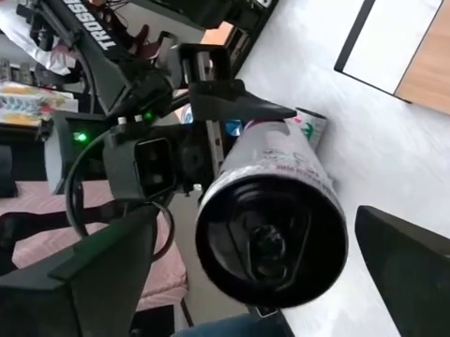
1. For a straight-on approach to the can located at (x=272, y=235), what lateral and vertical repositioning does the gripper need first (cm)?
0.5 cm right and 0.7 cm down
